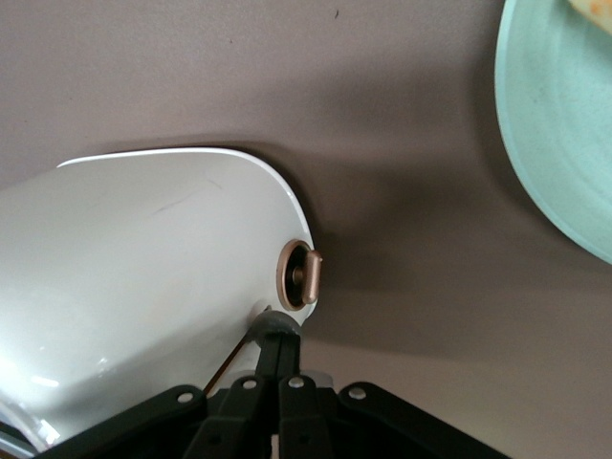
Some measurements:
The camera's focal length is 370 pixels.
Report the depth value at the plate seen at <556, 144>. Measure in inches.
Roughly 6.0 in.

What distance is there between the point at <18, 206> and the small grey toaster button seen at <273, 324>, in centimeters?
Roughly 13.4 cm.

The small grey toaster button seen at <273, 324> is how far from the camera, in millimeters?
Roughly 164 mm.

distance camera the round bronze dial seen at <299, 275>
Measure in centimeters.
Roughly 20.5 cm.

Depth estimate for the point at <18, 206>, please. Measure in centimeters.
Roughly 17.4 cm.

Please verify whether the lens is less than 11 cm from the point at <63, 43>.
No.

